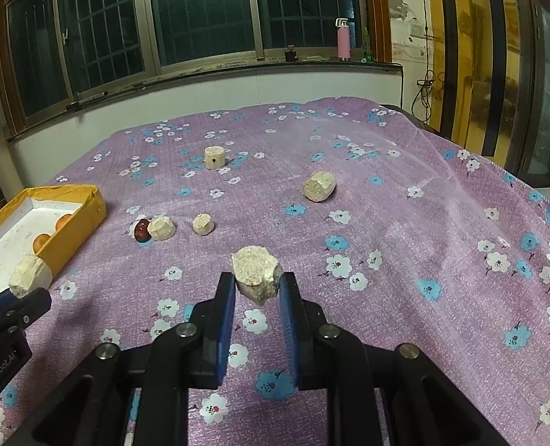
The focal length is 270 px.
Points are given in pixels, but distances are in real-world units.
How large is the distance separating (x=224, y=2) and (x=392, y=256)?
59.05 inches

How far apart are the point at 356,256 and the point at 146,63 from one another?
1.539 metres

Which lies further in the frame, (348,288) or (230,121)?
(230,121)

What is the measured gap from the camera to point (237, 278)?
0.117m

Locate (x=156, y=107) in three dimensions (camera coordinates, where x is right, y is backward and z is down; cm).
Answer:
(-63.2, -122.3, -62.2)

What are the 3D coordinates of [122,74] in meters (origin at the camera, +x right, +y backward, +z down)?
(-0.940, -1.256, -0.932)

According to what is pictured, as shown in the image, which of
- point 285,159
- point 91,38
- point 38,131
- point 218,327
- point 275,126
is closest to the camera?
point 218,327

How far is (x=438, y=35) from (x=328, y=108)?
1078mm

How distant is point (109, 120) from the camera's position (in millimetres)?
1225

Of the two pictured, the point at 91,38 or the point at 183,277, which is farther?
the point at 91,38

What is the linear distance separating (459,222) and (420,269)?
0.085m

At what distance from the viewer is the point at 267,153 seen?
1.371ft

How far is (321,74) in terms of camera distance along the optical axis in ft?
3.849

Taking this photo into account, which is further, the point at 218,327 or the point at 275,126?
the point at 275,126

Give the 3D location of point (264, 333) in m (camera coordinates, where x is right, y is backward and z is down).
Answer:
(-0.006, -0.171, 0.076)

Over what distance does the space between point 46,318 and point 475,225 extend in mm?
429

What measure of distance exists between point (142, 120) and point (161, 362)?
1511 millimetres

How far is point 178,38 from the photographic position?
114.1 cm

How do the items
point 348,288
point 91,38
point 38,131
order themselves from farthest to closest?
point 38,131 → point 91,38 → point 348,288

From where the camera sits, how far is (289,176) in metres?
0.349

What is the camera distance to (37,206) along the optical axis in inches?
12.93

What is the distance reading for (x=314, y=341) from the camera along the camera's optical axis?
0.246 ft

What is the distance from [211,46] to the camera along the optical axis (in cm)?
118.4
